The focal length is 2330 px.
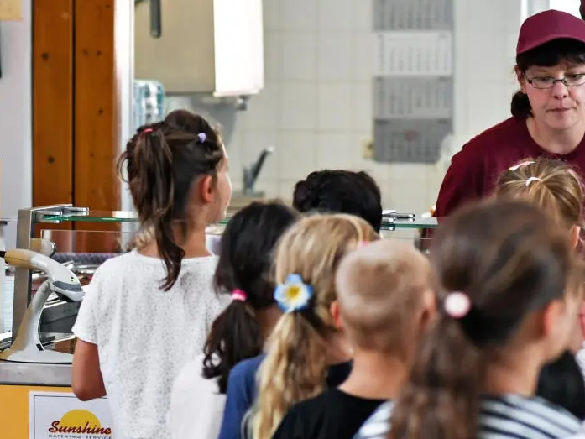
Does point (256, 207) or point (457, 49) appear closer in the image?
point (256, 207)

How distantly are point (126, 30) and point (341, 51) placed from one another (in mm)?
1027

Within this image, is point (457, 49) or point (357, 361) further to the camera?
point (457, 49)

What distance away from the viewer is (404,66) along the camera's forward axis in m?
9.47

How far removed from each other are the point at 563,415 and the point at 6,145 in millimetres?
6292

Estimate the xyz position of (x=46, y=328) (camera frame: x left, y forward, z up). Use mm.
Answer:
(590, 5591, -262)

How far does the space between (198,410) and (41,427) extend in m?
1.82

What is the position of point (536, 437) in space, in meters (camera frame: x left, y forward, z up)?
(-0.26, 2.46, -0.23)

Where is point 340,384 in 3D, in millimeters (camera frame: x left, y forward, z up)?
(-68, 3289, -233)

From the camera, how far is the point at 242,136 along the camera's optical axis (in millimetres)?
9566

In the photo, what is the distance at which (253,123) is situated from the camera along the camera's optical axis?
9.56m

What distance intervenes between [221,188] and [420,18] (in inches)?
206

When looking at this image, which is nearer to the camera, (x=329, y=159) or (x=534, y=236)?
(x=534, y=236)

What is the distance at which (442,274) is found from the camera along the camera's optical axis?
248 centimetres

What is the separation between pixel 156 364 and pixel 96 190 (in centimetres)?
455

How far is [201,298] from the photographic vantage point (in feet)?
13.6

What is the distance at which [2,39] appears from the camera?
28.1ft

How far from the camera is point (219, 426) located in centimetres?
367

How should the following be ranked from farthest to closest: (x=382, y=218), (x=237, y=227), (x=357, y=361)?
(x=382, y=218)
(x=237, y=227)
(x=357, y=361)

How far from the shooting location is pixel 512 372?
8.19 feet

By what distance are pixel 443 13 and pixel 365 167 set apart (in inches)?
27.9

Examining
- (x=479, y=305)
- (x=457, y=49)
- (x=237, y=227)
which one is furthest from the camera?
(x=457, y=49)

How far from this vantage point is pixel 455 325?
246 centimetres
